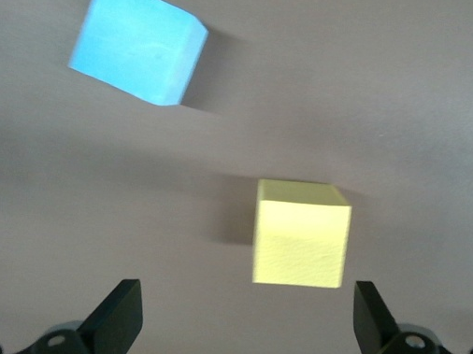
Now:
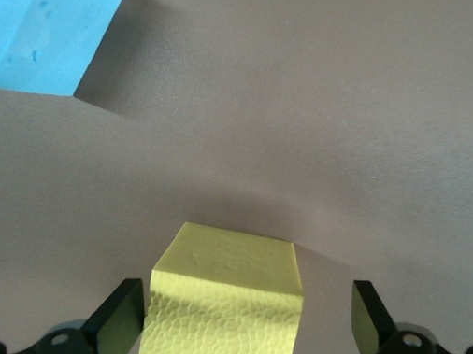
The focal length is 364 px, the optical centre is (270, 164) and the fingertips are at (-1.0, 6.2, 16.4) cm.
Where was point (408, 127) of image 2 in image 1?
[400, 100]
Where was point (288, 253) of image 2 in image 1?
[331, 189]
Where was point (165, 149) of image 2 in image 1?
[243, 132]
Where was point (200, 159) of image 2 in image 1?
[266, 135]
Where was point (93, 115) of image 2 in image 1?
[194, 114]
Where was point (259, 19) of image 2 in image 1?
[295, 39]
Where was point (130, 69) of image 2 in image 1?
[216, 83]
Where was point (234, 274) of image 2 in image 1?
[305, 199]
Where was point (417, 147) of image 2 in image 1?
[407, 112]
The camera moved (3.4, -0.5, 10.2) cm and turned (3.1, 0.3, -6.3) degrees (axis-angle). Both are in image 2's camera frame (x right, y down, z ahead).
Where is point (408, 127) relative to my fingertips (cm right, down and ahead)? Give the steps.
Match in image 1: (400, 100)
Lens distortion: small
Corrected for the turn = (400, 100) rotated by (-3.1, -0.3, 6.3) degrees = (402, 135)
Shift in y = 135 − 127 = 8 px, too small to triangulate
Depth by eye ≈ 19.3 cm
Right of the camera = (x − centre x) × depth / focal length = (408 − 270) × 19.3 / 364 = 7.3 cm
Down from the camera = (y − centre y) × depth / focal length = (127 − 164) × 19.3 / 364 = -2.0 cm
From the fingertips = (right, down, depth) − fingertips = (7.3, -2.0, 19.3) − (-1.0, 6.2, 16.4) = (8.3, -8.2, 2.9) cm
Between the fingers? no
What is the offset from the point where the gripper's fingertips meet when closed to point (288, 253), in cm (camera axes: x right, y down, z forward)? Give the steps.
Match in image 1: (331, 189)
Lens distortion: small
Corrected for the turn = (331, 189) rotated by (-3.1, -0.3, 6.3) degrees = (325, 215)
Shift in y = 215 − 253 = -38 px
Pixels from centre = 215 − 164 = 51 px
Depth = (focal length × move down − pixels from centre × move ahead) / shift = (364 × (-0.5) − 51 × 10.2) / (-38) = (-182 − 520.2) / (-38) = -702.2 / (-38) = 18.5 cm
Right of the camera = (x − centre x) × depth / focal length = (288 − 270) × 18.5 / 364 = 0.9 cm
Down from the camera = (y − centre y) × depth / focal length = (253 − 164) × 18.5 / 364 = 4.5 cm
From the fingertips = (right, down, depth) − fingertips = (0.9, 4.5, 18.5) − (-1.0, 6.2, 16.4) = (1.9, -1.7, 2.1) cm
Between the fingers? no
